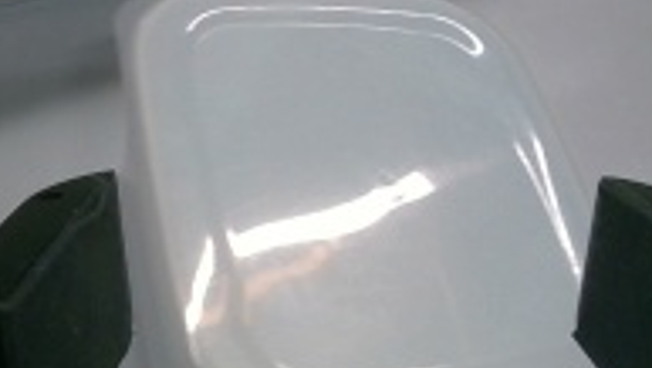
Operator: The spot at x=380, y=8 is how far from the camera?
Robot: Estimated at 0.21 m.
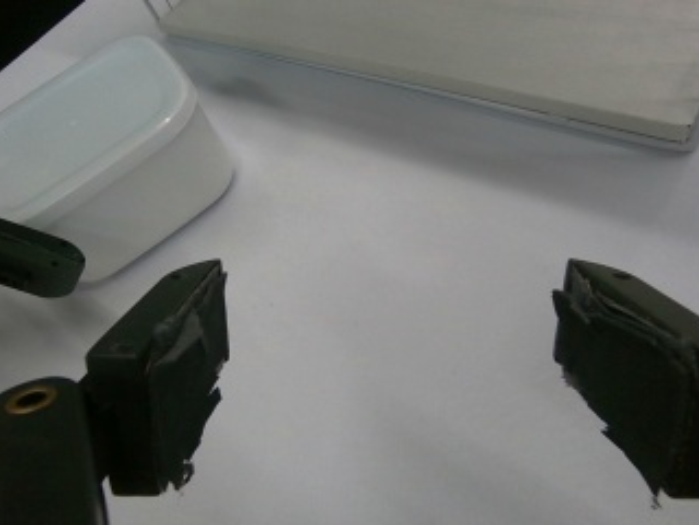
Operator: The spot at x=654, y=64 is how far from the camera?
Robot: Estimated at 0.22 m.
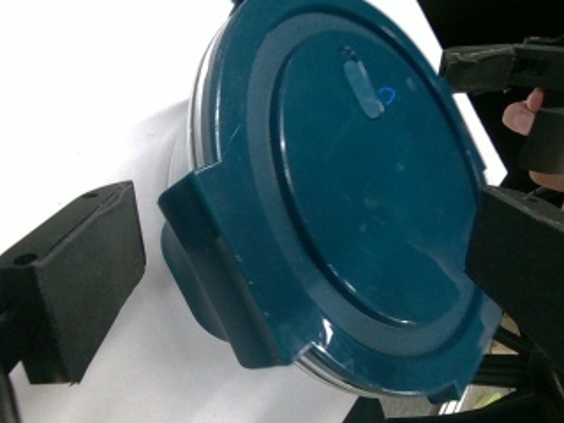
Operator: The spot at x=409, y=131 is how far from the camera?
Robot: Estimated at 0.15 m.
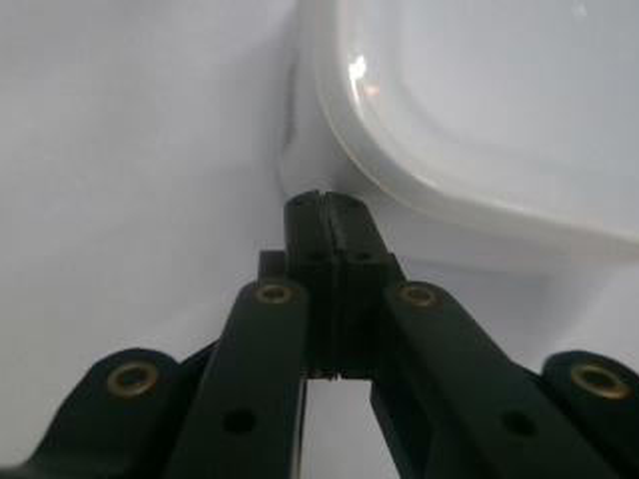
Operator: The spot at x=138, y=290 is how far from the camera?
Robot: Estimated at 0.15 m.
